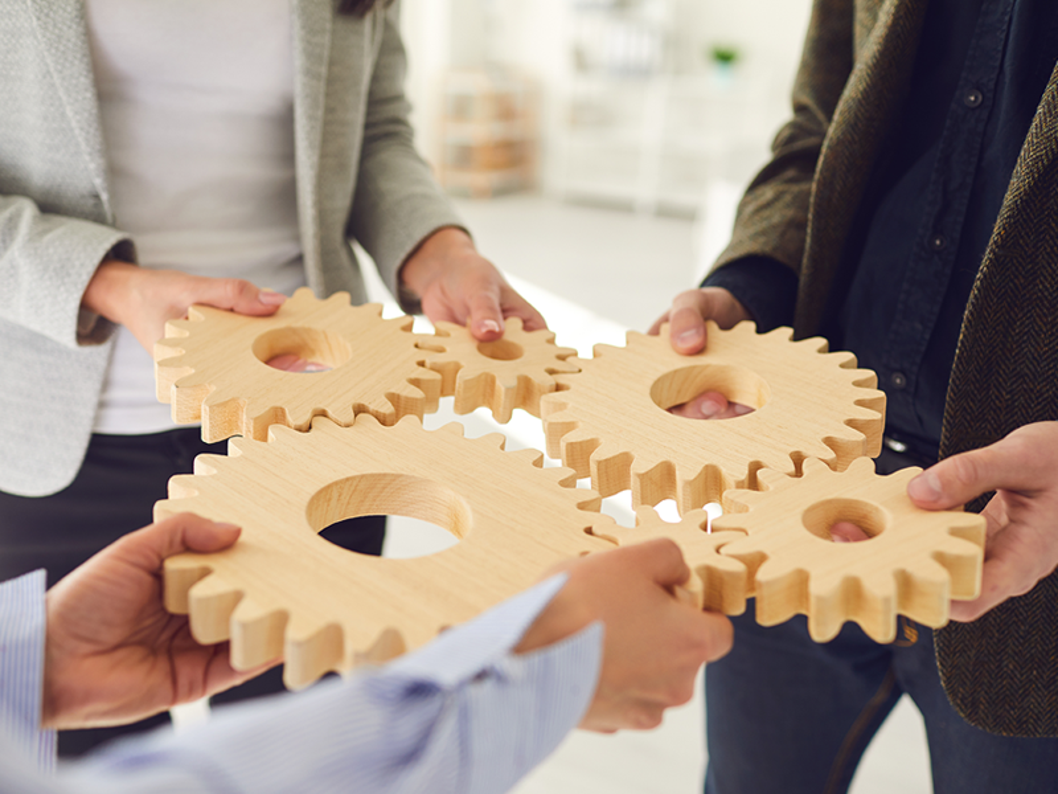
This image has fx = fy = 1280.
- how far away is the sleeve cuff at 759,289 from the camera in this shot
Give it in inches. No need to be exact.
- 36 in.
- camera to the round hole in gear at 398,503 distance pls
Give it in inches. No need to be exact.
- 27 in.
- Report the depth value at the large wooden gear at 349,585. Give it in inches. No need to be exact.
- 23 in.
- Answer this for the image: the spot at pixel 923,395 closer to the camera than the spot at pixel 325,421?
- No.
